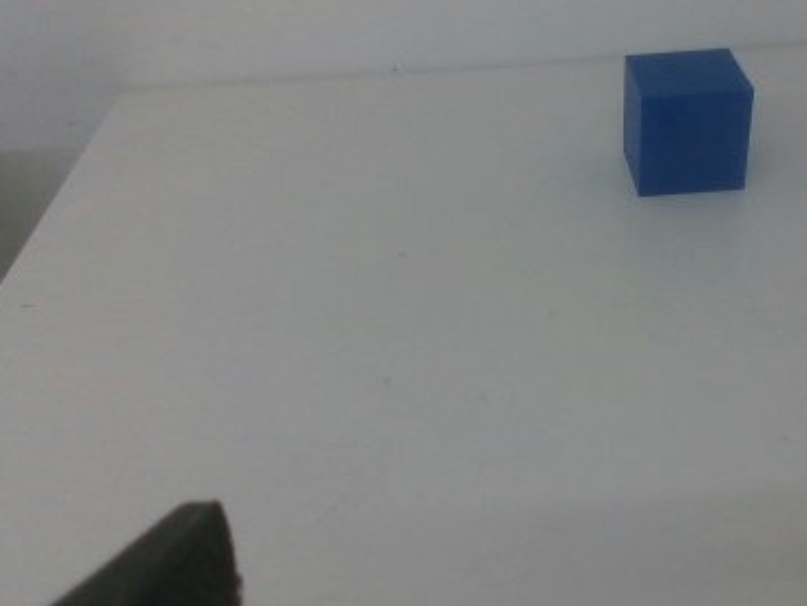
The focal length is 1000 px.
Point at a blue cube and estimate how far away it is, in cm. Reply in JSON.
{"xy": [688, 124], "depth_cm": 44.4}
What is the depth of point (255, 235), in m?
0.464
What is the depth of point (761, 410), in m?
0.347
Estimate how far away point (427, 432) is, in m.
0.347
